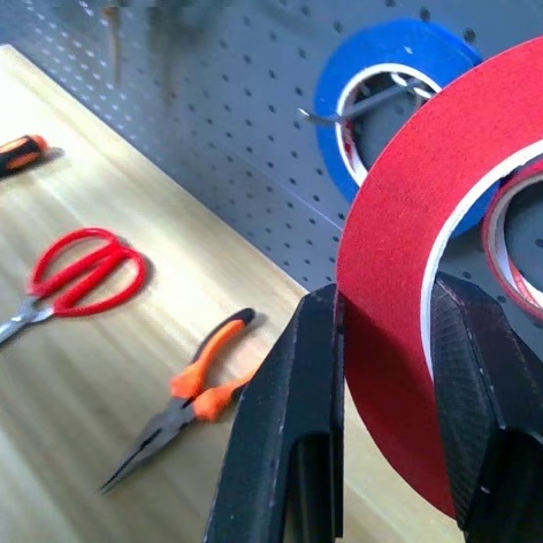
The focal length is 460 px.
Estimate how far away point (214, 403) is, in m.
0.329
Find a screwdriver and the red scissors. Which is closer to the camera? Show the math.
Screwdriver: at (8, 158), depth ≈ 46.3 cm
Red scissors: at (102, 261), depth ≈ 41.3 cm
Depths: 41.3 < 46.3
Closer: red scissors
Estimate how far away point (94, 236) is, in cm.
42.9
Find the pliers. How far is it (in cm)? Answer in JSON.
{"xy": [192, 404], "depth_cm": 33.1}
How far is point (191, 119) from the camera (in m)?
0.418
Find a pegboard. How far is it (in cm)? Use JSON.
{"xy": [221, 66], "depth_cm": 33.7}
